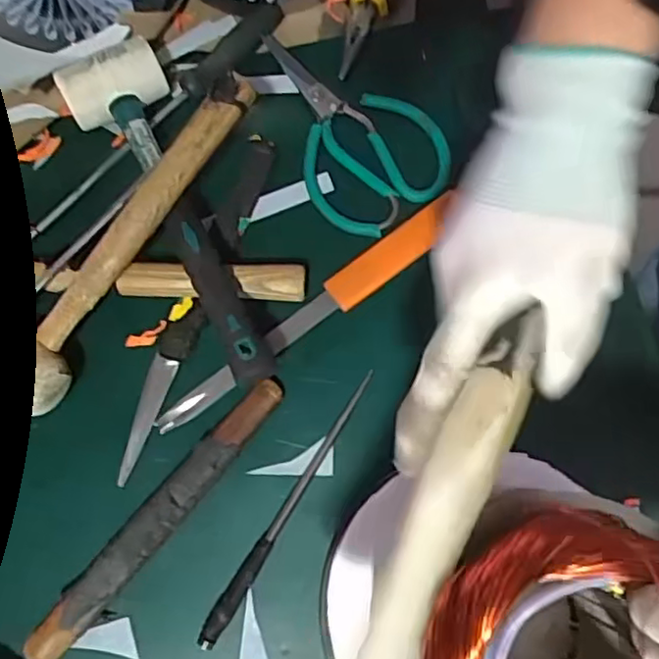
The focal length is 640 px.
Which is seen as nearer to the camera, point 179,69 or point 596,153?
point 596,153

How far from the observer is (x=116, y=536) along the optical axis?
0.42 meters

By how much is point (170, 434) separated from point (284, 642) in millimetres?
159

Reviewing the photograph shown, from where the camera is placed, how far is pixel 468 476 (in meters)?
0.27

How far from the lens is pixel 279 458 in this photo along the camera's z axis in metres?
0.45

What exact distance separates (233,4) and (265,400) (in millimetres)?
325

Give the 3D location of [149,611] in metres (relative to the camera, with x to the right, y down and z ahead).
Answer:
(-0.119, 0.187, 0.427)

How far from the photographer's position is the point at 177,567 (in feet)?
1.42

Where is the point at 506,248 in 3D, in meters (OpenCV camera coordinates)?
(0.074, -0.034, 0.268)

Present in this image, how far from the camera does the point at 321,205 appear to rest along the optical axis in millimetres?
492

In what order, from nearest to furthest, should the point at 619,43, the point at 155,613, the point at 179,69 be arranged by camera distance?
the point at 619,43 < the point at 155,613 < the point at 179,69

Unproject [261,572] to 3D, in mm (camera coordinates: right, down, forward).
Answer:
(-45, 160, 424)

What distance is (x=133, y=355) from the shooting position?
46.5 cm

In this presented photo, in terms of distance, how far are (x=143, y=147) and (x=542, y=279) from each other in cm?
31.8

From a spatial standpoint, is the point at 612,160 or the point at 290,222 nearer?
the point at 612,160

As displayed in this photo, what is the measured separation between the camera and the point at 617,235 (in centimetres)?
26.5

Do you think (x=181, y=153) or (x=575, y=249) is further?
(x=181, y=153)

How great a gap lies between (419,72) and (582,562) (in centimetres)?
40.7

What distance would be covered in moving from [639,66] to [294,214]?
27.7cm

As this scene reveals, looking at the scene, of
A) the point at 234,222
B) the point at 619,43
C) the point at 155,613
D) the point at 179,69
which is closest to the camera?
the point at 619,43

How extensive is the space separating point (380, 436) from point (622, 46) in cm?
28.5

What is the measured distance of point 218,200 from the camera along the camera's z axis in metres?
0.49

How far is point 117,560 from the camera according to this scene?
417mm
